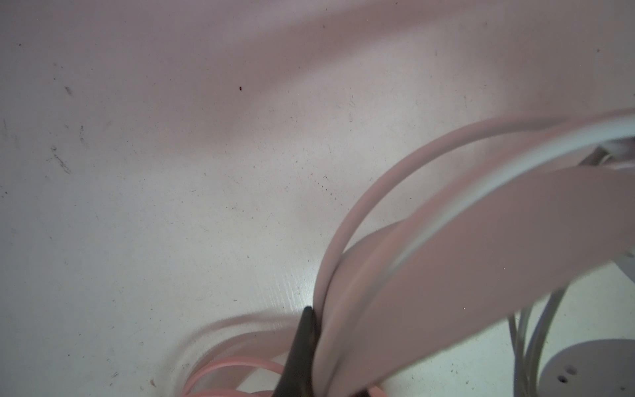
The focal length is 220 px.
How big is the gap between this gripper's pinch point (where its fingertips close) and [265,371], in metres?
0.164

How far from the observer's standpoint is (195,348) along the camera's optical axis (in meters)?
0.205

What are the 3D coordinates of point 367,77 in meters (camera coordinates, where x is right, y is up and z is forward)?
(0.036, 0.082, 0.167)

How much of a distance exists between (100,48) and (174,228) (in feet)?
0.437

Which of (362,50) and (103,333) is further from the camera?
(103,333)

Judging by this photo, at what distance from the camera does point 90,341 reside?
0.663 ft

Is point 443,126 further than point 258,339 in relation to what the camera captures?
No

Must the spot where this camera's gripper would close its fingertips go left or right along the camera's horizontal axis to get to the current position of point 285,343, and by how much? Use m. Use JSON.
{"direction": "left", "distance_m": 0.030}

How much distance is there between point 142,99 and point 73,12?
6.8 centimetres

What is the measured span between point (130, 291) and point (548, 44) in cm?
38.3

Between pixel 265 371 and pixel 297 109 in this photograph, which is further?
pixel 265 371

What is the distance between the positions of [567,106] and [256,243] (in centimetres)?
26.6

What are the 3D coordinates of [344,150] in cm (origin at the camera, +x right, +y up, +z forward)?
(2.0, 3.3, 17.5)

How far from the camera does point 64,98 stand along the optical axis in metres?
0.167

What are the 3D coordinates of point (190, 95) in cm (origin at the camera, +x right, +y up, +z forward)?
(-9.6, 7.0, 16.7)

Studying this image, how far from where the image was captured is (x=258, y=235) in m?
0.187

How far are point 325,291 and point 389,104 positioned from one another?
5.47 inches

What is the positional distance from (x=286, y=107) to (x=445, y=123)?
4.86 inches

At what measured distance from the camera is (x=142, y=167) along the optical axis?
0.578 feet

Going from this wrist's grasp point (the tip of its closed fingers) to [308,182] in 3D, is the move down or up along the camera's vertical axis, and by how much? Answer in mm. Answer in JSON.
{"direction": "up", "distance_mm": 60}

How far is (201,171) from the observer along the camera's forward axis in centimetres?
17.7

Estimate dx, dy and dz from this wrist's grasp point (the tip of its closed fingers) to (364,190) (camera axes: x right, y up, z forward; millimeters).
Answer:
(38, 54, 87)

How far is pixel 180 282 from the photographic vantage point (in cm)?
19.3

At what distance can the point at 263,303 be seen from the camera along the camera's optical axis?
0.198 metres

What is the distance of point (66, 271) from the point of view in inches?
7.49
